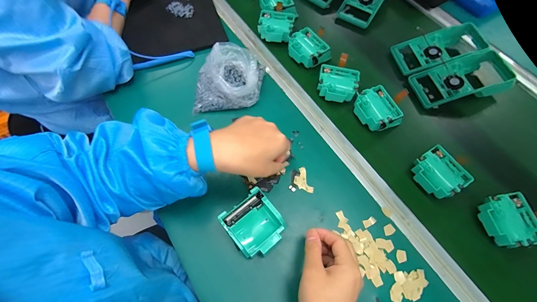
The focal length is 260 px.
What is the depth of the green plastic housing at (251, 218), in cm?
38.7
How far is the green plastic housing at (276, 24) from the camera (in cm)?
57.4
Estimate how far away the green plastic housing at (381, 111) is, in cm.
48.6
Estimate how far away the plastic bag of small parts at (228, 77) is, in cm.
49.8
